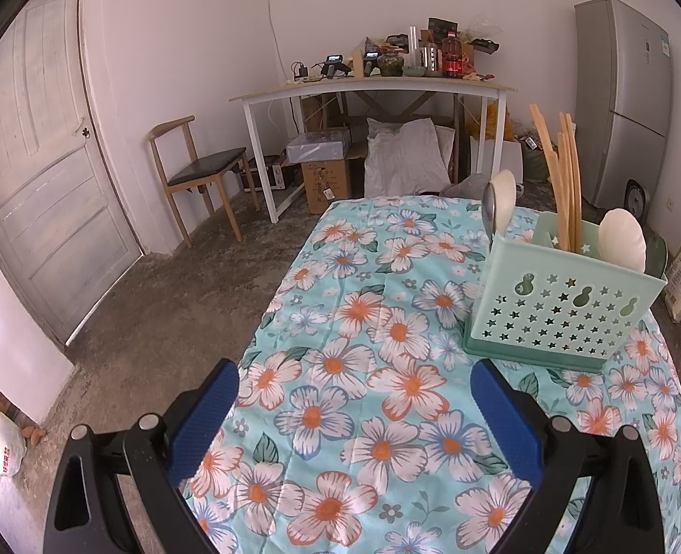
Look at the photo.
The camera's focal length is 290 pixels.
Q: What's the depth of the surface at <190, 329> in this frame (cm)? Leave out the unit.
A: 98.6
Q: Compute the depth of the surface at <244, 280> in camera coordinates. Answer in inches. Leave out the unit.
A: 46.1
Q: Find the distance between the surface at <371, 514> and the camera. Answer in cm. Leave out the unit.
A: 15.8
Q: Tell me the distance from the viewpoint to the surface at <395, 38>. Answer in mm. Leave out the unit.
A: 1450
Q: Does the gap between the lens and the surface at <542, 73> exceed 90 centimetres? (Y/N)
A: Y
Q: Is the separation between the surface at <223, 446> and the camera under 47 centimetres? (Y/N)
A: Y
